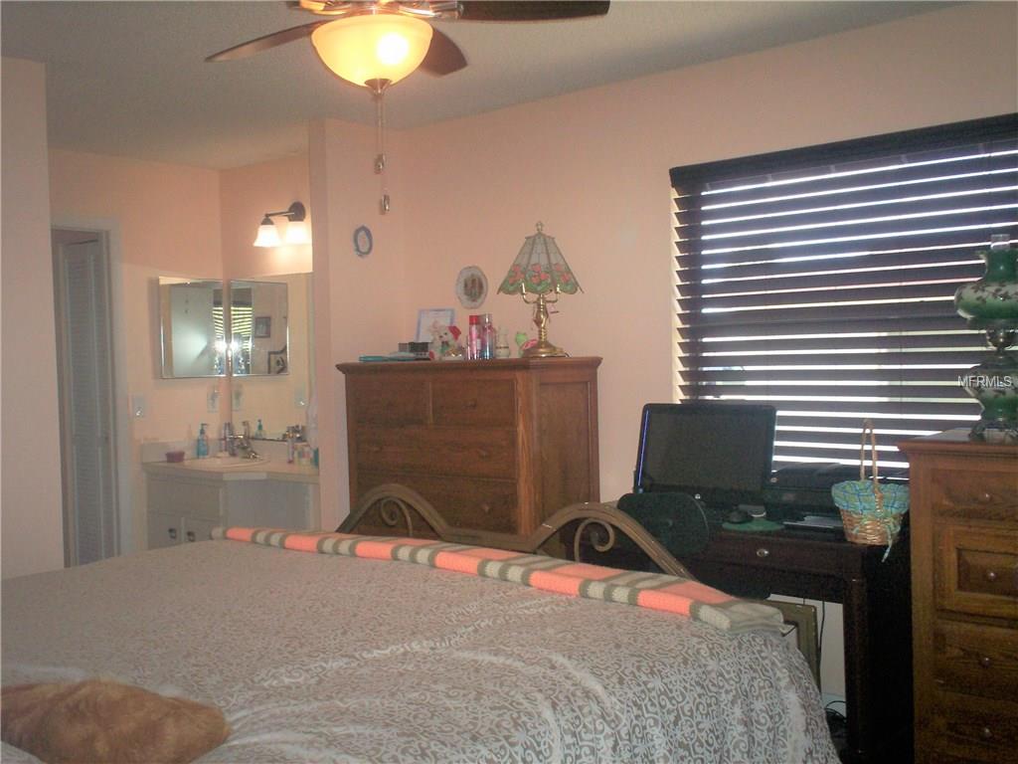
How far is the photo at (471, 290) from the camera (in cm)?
491.8
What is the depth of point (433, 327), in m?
4.871
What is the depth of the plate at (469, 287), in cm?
491.8
